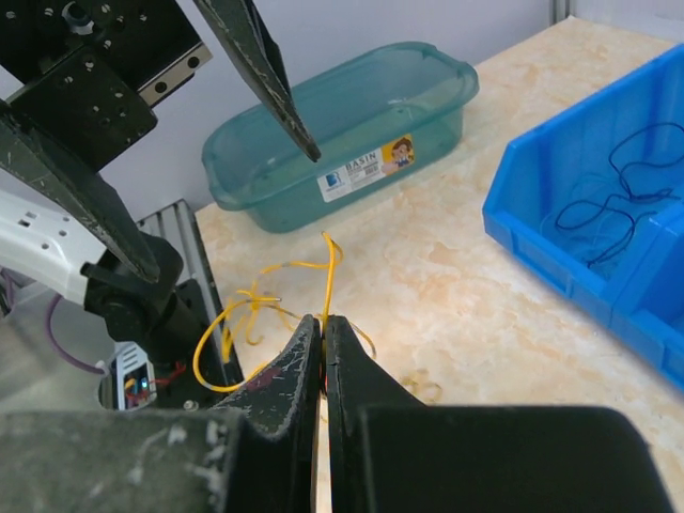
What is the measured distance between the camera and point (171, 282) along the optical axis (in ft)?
1.471

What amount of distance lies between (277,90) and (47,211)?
32.9 centimetres

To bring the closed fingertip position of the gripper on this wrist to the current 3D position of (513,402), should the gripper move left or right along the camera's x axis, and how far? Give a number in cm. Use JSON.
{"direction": "right", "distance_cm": 14.1}

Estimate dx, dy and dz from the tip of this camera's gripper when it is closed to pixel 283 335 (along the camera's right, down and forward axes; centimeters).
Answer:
(-5.7, 6.2, 34.2)

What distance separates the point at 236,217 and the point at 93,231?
497 millimetres

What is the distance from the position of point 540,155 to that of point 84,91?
368 millimetres

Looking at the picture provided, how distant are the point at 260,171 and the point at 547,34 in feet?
1.708

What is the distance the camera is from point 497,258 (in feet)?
1.539

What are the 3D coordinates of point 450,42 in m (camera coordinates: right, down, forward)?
(0.182, -0.359, 0.773)

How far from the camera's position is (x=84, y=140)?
0.212 m

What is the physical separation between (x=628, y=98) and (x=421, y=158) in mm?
233

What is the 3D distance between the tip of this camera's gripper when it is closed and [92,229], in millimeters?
101

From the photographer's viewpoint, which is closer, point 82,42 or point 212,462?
point 212,462

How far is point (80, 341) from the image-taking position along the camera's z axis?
576 mm

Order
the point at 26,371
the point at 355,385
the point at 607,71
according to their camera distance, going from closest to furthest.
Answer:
1. the point at 355,385
2. the point at 26,371
3. the point at 607,71

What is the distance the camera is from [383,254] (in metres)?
0.523

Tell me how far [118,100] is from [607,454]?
0.231m

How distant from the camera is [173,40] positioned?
0.214 m

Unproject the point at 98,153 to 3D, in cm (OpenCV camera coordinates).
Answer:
(-11.6, -4.9, 21.9)

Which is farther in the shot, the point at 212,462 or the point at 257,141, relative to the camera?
the point at 257,141

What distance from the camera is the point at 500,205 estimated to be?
435mm

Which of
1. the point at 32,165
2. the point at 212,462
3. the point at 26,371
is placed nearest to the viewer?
the point at 212,462

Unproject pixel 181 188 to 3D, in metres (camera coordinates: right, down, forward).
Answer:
(-0.259, -0.109, 0.742)

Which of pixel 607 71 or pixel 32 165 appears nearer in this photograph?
pixel 32 165

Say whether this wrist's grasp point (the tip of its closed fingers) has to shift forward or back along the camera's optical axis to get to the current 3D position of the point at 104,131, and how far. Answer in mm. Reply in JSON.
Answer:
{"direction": "forward", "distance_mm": 66}

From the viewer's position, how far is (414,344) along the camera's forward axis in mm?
431

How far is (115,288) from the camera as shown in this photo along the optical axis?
0.398 meters
